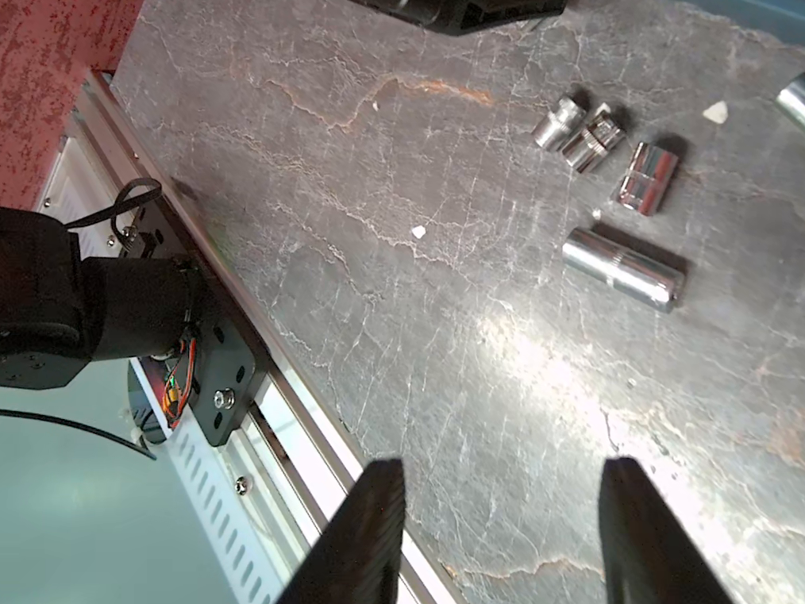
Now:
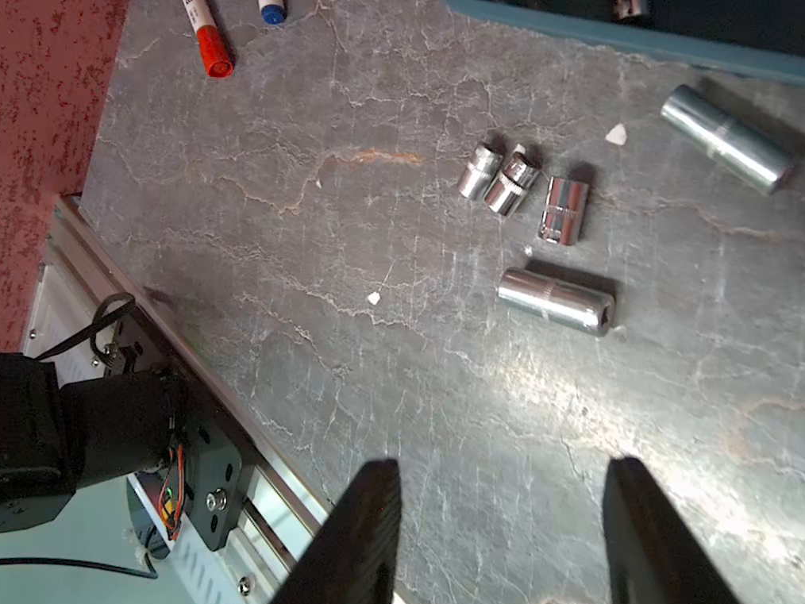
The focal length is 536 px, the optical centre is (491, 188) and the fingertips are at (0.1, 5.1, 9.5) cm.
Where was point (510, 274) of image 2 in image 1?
[578, 233]
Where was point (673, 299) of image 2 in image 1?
[749, 291]
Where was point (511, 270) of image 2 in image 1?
[578, 229]
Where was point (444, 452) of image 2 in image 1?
[472, 397]
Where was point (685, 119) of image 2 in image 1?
[802, 108]
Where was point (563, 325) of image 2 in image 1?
[626, 294]
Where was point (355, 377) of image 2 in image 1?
[386, 306]
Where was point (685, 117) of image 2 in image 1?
[803, 107]
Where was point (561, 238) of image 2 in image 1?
[640, 207]
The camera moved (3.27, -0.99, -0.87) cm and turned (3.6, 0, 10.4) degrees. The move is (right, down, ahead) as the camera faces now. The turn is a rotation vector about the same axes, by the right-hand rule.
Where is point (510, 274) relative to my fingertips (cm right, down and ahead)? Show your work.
In image 1: (578, 233)
Lens distortion: small
Without the rotation = (578, 233) rotated by (-3.6, 0, -10.4) degrees = (588, 250)
Disparity in x = 588 - 510 = 78 px
Pixels from centre = 588 - 491 = 97 px
Depth = (focal length × move right - pixels from centre × move ahead) / disparity = (536 × 3.27 - 97 × (-0.87)) / 78 = (1752.72 - (-84.39)) / 78 = 1837.11 / 78 = 23.6 cm
Right of the camera ≈ 0.9 cm
Down from the camera ≈ 3.5 cm
Offset = (right, down, depth) - fingertips = (0.9, 3.5, 23.6) - (0.1, 5.1, 9.5) = (0.8, -1.6, 14.1) cm
If I closed now, would that point be between the fingertips? no
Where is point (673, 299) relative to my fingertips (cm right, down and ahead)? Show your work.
In image 1: (749, 291)
Lens distortion: small
Without the rotation = (749, 291) rotated by (-3.6, 0, -10.4) degrees = (770, 277)
Disparity in x = 770 - 673 = 97 px
Pixels from centre = 770 - 491 = 279 px
Depth = (focal length × move right - pixels from centre × move ahead) / disparity = (536 × 3.27 - 279 × (-0.87)) / 97 = (1752.72 - (-242.73)) / 97 = 1995.45 / 97 = 20.6 cm
Right of the camera ≈ 7.0 cm
Down from the camera ≈ 4.0 cm
Offset = (right, down, depth) - fingertips = (7.0, 4.0, 20.6) - (0.1, 5.1, 9.5) = (6.9, -1.1, 11.1) cm
If I closed now, would that point be between the fingertips? no
